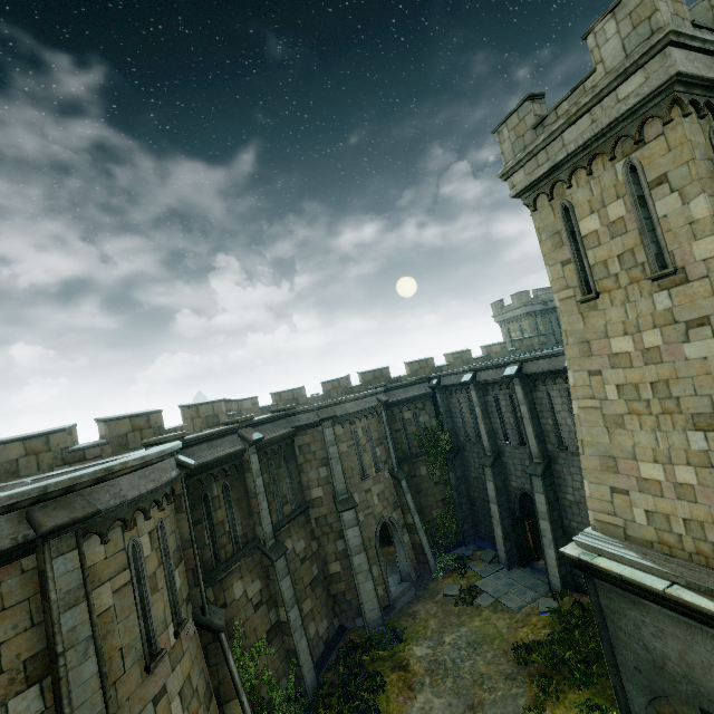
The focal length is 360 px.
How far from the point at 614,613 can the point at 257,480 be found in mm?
11696

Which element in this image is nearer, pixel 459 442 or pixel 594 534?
pixel 594 534

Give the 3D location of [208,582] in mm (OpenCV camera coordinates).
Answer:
(-4807, 7292, 11523)

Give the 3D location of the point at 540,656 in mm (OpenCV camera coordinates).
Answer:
(6141, 10023, 11945)

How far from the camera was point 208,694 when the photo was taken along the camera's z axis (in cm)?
905

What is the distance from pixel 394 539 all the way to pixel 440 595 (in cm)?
327

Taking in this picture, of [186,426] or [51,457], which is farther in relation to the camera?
[186,426]

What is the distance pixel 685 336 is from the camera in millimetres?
7156

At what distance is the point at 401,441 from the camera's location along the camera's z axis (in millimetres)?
22000

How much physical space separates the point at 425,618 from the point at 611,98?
19562 millimetres

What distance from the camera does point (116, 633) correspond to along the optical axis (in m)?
6.91

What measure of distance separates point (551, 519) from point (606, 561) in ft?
24.9

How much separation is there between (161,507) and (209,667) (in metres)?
4.71

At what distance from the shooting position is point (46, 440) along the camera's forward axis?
12.6m

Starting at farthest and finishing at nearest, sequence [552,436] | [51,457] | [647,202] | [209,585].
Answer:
[552,436] > [51,457] > [209,585] > [647,202]

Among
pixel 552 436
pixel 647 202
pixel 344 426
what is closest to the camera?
pixel 647 202

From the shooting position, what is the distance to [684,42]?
6500 mm

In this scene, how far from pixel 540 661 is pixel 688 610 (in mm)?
7044

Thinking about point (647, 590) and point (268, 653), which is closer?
point (647, 590)

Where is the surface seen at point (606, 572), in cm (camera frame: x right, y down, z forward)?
(600, 519, 859)

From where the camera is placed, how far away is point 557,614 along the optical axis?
1395cm

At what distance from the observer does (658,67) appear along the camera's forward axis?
21.9 feet

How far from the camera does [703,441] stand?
7.07 meters
